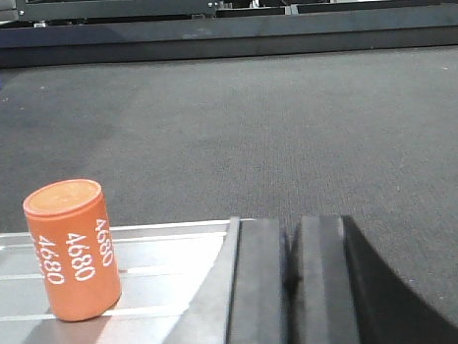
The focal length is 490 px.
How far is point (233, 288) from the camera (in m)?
0.086
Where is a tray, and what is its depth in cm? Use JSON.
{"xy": [167, 286], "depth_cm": 34.2}
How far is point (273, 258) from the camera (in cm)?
9.4
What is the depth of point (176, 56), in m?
1.010
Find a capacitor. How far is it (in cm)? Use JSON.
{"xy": [72, 249], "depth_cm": 29.6}
